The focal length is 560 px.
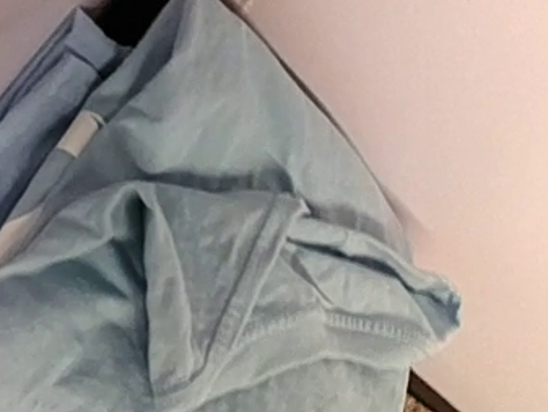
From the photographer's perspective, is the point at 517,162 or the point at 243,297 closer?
the point at 243,297

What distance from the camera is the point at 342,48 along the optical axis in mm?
313

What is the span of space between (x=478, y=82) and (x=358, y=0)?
8.1 centimetres

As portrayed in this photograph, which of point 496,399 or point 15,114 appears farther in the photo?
point 496,399

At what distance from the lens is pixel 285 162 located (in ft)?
0.951

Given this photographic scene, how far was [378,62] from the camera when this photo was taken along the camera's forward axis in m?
0.312

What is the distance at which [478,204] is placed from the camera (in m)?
0.365

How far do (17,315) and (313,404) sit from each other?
0.151 metres

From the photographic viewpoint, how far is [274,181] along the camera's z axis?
28.8cm

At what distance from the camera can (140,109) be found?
231 millimetres

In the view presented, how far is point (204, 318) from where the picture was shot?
22.4cm

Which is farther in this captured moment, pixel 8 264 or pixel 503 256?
pixel 503 256

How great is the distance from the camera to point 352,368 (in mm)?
296

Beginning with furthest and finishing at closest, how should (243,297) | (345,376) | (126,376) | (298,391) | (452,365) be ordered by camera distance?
1. (452,365)
2. (345,376)
3. (298,391)
4. (243,297)
5. (126,376)

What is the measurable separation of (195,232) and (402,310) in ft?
0.440

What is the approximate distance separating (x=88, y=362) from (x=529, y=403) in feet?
1.685

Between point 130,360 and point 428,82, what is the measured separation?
21.8 centimetres

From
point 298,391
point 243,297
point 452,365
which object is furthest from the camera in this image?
point 452,365

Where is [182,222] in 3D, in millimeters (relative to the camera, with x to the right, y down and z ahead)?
(-39, 7, 240)

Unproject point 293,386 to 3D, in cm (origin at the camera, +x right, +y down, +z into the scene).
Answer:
(1.1, 8.8, 26.6)

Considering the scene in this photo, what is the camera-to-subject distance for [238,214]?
25.5 cm

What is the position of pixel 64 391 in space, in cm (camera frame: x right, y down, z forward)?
(-8.0, 7.4, 20.0)

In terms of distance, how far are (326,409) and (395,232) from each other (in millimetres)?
127
